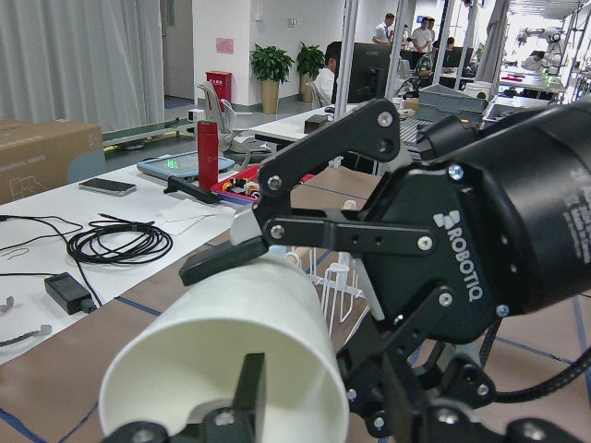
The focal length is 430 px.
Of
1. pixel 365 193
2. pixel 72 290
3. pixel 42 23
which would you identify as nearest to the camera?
pixel 72 290

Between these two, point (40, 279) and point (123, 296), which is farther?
point (40, 279)

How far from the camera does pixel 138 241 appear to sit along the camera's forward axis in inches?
41.14

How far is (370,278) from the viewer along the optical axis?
17.6 centimetres

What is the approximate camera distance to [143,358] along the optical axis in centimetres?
16.8

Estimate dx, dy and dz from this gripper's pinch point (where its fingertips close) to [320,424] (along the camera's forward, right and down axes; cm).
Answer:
(0.5, -0.4, 2.0)

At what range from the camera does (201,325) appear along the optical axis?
18.2cm

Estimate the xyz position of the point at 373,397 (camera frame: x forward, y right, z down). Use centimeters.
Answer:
(18.7, 3.3, 7.6)

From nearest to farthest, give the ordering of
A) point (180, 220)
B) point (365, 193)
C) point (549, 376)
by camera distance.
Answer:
point (549, 376) < point (180, 220) < point (365, 193)

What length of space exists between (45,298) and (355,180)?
2.961 ft

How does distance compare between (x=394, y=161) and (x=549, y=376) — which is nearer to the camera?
(x=394, y=161)

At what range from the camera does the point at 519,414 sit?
0.56 m

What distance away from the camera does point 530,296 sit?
160 mm

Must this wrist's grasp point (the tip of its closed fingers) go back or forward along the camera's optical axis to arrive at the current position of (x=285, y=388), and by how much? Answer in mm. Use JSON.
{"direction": "forward", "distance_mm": 23}

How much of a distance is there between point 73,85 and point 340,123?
13.739 feet

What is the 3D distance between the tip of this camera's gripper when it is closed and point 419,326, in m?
0.04

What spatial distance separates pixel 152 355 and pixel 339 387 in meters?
0.08

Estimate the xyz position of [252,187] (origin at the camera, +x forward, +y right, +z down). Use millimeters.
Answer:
(1354, -143, -112)

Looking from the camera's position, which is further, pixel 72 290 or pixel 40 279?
pixel 40 279

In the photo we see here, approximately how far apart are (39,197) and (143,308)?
0.77 metres

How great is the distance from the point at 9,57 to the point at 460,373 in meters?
3.95

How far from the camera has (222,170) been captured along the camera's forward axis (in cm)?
155.0

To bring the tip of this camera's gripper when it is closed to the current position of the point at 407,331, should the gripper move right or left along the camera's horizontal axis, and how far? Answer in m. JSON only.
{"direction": "right", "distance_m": 0.032}

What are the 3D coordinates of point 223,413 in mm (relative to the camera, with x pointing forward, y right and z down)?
(111, -19, 50)

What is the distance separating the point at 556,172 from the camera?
15.3cm

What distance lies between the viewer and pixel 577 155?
0.502 feet

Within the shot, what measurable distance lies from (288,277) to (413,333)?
2.24 inches
